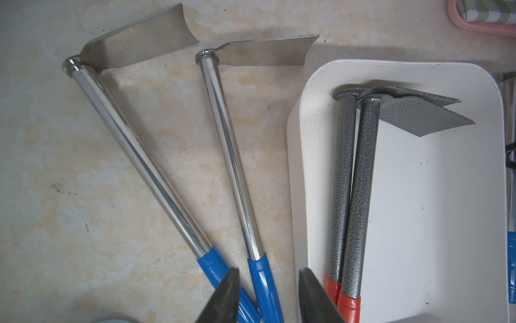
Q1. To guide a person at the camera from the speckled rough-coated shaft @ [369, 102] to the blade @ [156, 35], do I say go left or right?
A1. left

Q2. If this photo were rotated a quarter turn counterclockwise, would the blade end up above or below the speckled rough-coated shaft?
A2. below

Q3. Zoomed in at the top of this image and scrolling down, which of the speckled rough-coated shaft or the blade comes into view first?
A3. the blade

